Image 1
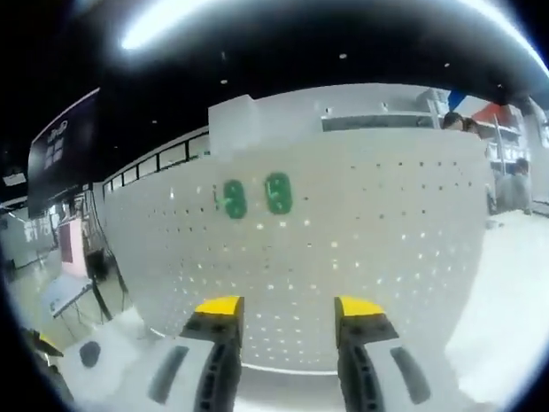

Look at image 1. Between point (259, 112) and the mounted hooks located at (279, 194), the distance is 115.6 in.
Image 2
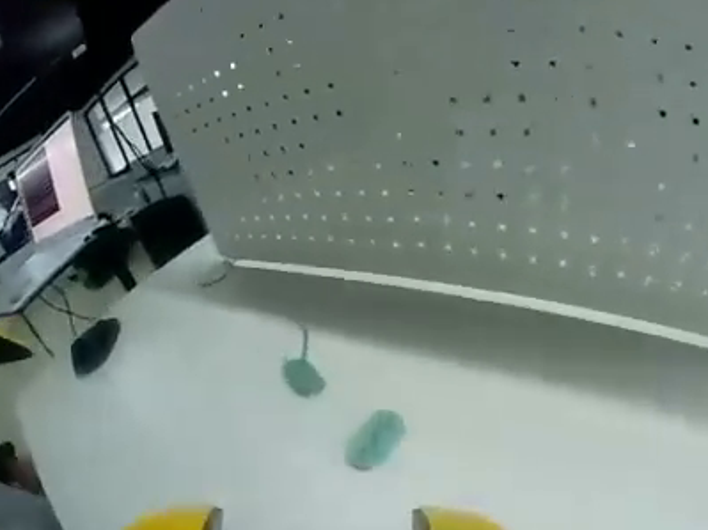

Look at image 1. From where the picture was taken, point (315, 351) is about 8.3 in away.
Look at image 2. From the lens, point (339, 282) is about 16.4 in away.
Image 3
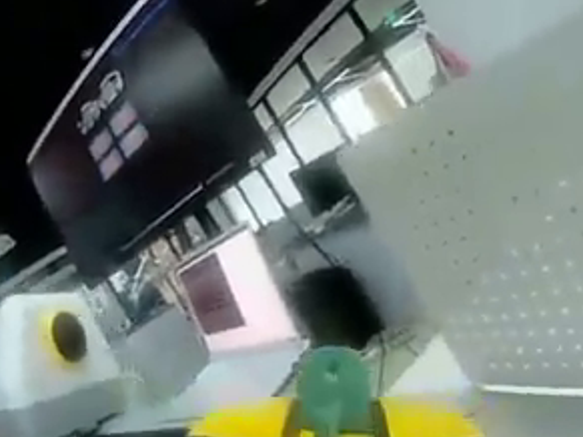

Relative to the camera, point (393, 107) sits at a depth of 166.0 in.
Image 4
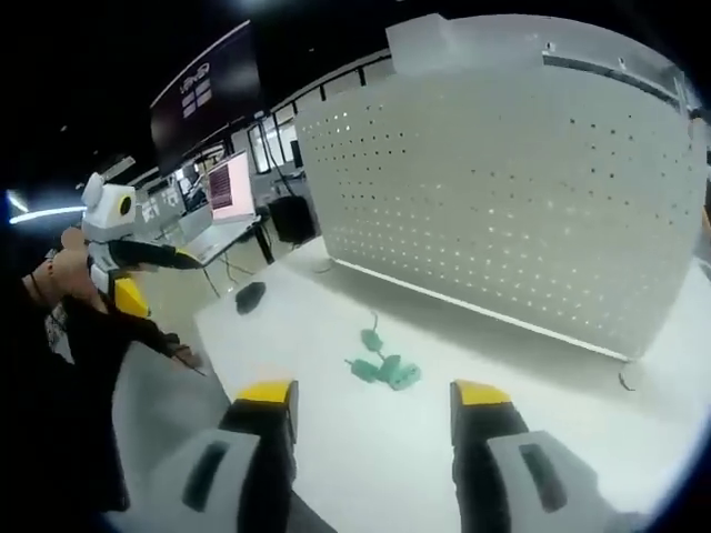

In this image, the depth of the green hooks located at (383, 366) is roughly 12.5 in.
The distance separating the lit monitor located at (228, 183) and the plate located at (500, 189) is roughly 33.4 in.
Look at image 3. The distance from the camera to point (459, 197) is 15.0 in.
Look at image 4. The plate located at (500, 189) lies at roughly 9.7 in from the camera.
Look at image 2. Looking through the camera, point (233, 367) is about 12.9 in away.
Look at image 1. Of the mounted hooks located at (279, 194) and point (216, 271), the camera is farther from point (216, 271).
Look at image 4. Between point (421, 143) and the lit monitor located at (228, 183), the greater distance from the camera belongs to the lit monitor located at (228, 183).
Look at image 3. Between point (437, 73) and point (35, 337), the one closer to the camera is point (35, 337).
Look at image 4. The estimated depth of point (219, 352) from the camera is 15.0 in.
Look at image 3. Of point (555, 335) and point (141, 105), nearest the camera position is point (555, 335).
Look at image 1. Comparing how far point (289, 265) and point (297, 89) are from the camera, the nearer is point (289, 265).
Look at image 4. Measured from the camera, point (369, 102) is 11.4 in away.
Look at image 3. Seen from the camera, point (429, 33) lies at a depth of 105.2 in.
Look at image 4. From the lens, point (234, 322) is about 17.9 in away.
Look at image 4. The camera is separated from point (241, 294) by 19.7 in.
